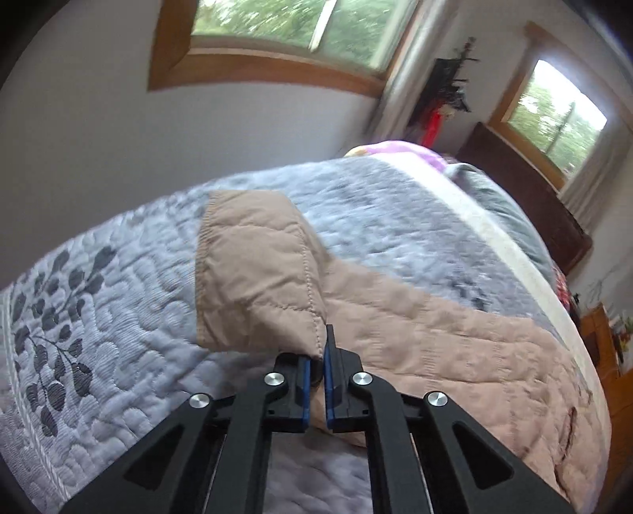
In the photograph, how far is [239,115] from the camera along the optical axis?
2.798ft

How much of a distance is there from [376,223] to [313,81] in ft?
3.647

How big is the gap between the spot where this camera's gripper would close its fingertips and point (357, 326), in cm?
6.8

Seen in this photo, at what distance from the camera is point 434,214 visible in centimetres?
37.1

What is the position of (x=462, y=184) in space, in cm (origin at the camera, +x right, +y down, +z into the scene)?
(53.8, -30.8, 73.2)

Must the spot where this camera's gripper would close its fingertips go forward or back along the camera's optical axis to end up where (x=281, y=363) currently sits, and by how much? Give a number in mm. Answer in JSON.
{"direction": "back", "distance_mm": 41}

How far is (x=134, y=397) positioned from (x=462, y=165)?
1019 mm

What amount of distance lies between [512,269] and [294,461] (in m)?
0.507

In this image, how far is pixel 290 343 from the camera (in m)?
0.095

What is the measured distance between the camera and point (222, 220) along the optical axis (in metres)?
0.120

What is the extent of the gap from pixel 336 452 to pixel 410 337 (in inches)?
4.49

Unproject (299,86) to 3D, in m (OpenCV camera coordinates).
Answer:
(-0.079, -0.885, 0.928)

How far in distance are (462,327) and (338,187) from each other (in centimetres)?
24.1

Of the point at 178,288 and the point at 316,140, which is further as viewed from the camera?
the point at 316,140

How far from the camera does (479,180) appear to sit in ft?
2.375

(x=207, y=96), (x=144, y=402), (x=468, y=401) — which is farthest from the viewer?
(x=207, y=96)

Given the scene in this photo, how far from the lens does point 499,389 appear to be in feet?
0.557

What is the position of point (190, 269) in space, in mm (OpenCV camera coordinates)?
(-105, 0, 183)

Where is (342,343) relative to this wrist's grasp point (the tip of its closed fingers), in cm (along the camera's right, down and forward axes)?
(2.0, 2.2, 4.5)

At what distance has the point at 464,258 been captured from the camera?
0.319m

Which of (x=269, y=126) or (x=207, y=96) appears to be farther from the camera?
(x=269, y=126)

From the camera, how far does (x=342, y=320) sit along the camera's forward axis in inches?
7.42

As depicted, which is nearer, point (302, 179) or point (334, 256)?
point (334, 256)

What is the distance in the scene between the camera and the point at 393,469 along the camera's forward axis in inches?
1.52

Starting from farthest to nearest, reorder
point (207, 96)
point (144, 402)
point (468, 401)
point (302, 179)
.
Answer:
point (207, 96) → point (302, 179) → point (468, 401) → point (144, 402)

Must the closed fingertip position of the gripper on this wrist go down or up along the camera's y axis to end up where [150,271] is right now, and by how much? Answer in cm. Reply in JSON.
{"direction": "up", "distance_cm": 3.3}

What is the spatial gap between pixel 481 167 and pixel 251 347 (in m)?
2.729
